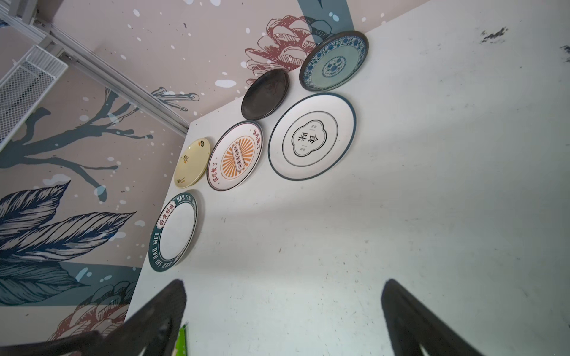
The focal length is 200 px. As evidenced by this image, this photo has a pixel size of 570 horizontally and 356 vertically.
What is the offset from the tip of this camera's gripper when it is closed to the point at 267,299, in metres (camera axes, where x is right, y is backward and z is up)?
(-0.024, -0.216, -0.130)

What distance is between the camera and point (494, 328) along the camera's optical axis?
0.604ft

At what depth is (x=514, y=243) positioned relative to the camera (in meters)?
0.20

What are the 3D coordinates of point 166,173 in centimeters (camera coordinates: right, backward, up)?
(-40.9, -69.7, 0.5)

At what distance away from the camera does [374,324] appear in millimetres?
231

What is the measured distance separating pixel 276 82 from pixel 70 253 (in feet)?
2.07

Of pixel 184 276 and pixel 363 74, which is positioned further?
pixel 184 276

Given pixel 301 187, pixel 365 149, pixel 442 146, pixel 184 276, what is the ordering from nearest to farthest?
pixel 442 146, pixel 365 149, pixel 301 187, pixel 184 276

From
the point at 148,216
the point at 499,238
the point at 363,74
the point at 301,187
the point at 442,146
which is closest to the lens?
the point at 499,238

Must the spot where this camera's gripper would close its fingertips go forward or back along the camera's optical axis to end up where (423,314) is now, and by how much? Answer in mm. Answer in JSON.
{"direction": "back", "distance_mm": 23}

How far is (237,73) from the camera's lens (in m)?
0.57

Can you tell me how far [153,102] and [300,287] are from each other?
705mm

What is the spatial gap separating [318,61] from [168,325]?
507 mm

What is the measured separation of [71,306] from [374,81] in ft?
2.64

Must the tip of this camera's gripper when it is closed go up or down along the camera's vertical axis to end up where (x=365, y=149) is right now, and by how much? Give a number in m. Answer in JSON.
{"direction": "up", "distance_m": 0.088}

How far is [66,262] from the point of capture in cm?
46.8

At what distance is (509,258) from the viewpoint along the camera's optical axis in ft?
0.64

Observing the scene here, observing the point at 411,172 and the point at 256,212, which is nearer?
the point at 411,172

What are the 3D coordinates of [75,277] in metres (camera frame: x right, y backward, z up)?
(-0.498, -0.476, -0.228)

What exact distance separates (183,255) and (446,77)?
1.929 ft

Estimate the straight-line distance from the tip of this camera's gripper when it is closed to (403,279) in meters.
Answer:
0.21

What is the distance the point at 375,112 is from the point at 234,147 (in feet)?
1.08

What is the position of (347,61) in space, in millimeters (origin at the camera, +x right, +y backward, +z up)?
(132, -418, 222)

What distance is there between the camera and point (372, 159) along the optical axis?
1.019ft

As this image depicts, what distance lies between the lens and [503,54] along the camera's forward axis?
0.27 metres

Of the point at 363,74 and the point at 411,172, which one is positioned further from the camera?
the point at 363,74

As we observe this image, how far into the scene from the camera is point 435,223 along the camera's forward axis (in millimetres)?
237
